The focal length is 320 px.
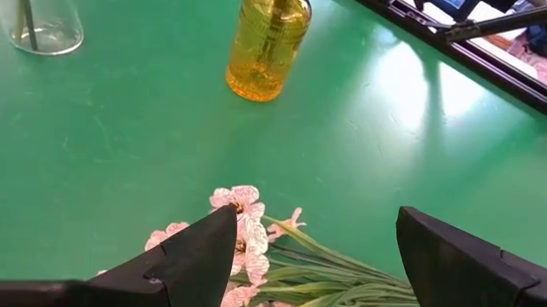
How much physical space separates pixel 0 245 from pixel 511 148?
56.7cm

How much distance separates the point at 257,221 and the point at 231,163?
0.375 feet

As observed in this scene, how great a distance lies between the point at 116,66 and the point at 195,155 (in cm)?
12.8

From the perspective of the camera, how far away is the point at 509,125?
0.481 meters

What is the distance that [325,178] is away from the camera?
308mm

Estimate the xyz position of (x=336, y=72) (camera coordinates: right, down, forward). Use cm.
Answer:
(8.3, -10.6, 42.5)

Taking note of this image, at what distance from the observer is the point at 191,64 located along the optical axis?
351mm

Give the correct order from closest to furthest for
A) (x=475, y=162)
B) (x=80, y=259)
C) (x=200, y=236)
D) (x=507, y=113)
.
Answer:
1. (x=200, y=236)
2. (x=80, y=259)
3. (x=475, y=162)
4. (x=507, y=113)

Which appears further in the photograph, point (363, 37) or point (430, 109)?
point (363, 37)

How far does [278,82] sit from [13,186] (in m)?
0.239

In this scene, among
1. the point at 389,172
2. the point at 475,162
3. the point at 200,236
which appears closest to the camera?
the point at 200,236

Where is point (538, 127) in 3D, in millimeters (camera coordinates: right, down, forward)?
(426, -41, 504)

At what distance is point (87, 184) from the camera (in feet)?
0.779

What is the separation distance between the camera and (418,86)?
1.539 feet

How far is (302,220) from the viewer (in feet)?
0.893

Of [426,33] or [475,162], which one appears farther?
[426,33]

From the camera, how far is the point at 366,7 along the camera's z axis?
1.910 feet

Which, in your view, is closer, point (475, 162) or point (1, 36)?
point (1, 36)

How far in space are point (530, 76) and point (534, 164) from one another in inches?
8.79

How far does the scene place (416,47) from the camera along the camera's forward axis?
0.543 m

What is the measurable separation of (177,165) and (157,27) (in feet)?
0.639

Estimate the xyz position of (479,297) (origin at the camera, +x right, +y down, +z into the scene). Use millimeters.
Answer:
(41, 29, 62)

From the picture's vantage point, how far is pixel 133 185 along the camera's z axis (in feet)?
0.812
